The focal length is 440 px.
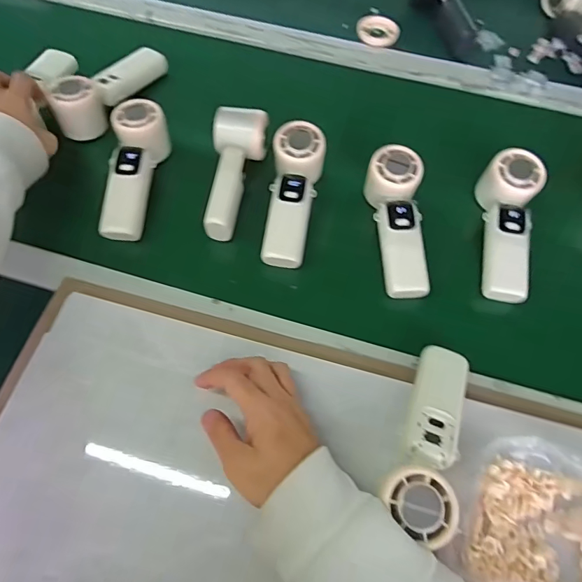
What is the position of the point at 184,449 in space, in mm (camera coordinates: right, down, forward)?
(-95, 141, 387)

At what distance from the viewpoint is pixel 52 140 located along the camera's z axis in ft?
1.533

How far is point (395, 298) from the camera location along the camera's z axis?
455 mm

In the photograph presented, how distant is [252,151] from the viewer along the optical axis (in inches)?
20.15

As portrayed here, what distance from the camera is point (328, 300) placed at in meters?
0.461

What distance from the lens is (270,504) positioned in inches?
11.87

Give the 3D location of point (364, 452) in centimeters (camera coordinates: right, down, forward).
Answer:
(6.4, 14.0, 37.8)

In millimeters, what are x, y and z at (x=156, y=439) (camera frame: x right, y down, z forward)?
(-121, 133, 390)

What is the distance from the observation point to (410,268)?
453 millimetres

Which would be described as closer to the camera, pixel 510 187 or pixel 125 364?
pixel 125 364

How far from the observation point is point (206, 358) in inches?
16.74

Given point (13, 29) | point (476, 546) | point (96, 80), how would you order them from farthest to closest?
point (13, 29), point (96, 80), point (476, 546)

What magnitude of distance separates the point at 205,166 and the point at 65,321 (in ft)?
0.746

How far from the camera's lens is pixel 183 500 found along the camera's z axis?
0.363 m

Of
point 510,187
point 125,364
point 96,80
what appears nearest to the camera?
point 125,364

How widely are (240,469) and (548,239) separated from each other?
0.488 m

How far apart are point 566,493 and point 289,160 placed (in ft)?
1.333

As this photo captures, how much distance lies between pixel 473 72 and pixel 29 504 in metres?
0.719

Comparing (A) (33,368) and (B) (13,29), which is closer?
(A) (33,368)

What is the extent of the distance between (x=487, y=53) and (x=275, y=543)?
2.214ft

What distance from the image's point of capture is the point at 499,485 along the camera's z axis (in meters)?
0.360

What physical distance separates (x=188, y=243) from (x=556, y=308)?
46.5 centimetres

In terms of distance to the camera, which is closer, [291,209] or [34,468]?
[34,468]
